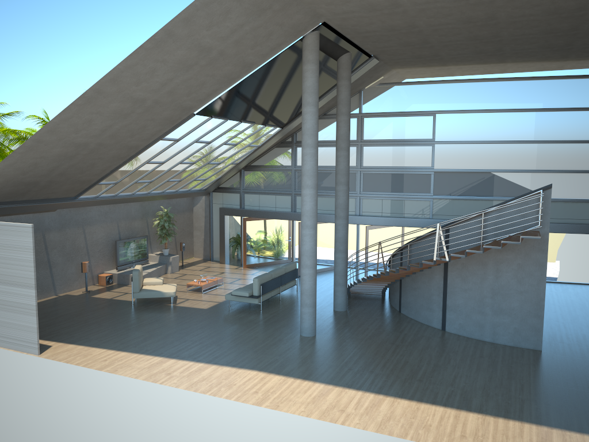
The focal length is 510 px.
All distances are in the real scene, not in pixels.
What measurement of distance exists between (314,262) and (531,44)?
26.2ft

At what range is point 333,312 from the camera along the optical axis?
14.0 metres

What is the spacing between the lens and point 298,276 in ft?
53.9

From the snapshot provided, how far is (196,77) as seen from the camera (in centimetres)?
1086

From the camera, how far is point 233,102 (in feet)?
42.8

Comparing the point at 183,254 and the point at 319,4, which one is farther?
the point at 183,254

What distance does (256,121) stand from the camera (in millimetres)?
15239

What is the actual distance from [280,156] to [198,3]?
1075 cm

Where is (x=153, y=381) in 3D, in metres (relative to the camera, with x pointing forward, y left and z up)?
(9.45, 2.61, -2.97)

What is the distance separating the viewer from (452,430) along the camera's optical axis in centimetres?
777

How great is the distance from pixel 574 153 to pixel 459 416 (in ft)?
35.2

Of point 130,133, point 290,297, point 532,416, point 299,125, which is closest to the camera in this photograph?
point 532,416

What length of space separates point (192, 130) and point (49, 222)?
17.9ft

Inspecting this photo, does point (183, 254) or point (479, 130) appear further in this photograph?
point (183, 254)

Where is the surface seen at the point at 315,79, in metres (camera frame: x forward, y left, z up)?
(11.35, -0.47, 3.14)

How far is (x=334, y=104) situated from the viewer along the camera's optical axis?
1745 centimetres

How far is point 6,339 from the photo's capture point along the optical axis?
1104cm

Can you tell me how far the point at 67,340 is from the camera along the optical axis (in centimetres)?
1156

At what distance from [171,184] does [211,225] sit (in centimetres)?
404

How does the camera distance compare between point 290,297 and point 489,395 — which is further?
point 290,297

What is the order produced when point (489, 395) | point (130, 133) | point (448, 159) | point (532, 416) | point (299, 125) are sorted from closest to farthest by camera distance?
point (532, 416) < point (489, 395) < point (130, 133) < point (448, 159) < point (299, 125)

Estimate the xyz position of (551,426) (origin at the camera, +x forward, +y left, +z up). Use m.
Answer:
(7.91, -3.98, -3.18)

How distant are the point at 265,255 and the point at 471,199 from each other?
26.7 feet
